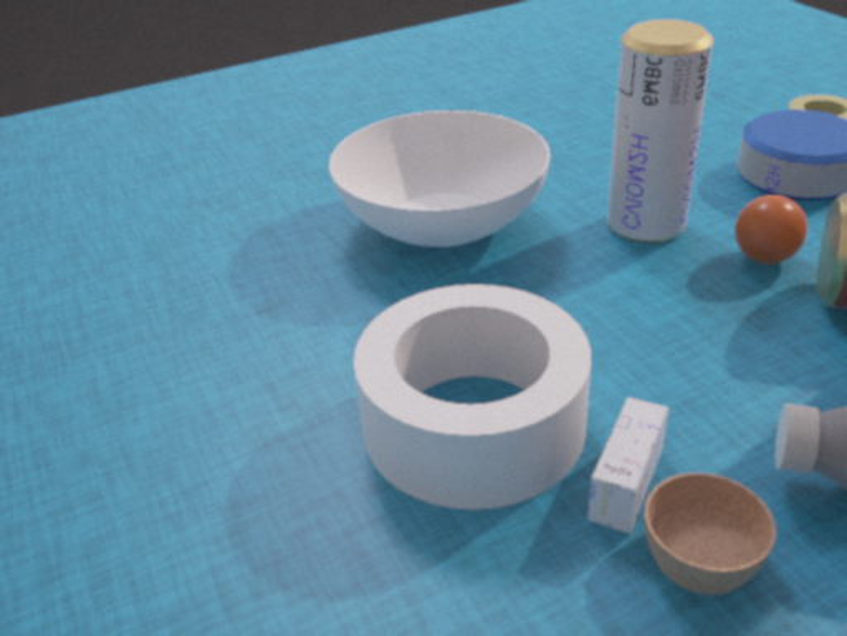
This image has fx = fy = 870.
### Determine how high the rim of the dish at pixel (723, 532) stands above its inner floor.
0.017 m

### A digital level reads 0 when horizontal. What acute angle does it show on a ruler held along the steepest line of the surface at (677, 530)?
0 degrees

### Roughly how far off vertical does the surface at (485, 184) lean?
52 degrees

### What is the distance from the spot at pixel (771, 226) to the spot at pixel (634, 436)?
0.204 m

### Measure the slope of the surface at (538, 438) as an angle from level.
90 degrees

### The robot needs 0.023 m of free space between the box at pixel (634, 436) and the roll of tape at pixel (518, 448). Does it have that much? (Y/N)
N

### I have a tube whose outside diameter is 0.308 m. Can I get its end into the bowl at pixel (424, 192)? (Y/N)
N

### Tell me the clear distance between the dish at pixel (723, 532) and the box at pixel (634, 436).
0.005 m

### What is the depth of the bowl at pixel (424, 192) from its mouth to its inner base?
0.049 m

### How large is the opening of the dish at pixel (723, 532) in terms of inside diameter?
0.050 m

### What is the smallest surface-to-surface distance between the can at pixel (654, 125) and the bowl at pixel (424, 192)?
0.040 m

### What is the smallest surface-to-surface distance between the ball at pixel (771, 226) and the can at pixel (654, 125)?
0.033 m

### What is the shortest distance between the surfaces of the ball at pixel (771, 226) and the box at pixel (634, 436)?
0.173 m

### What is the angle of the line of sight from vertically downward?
53 degrees

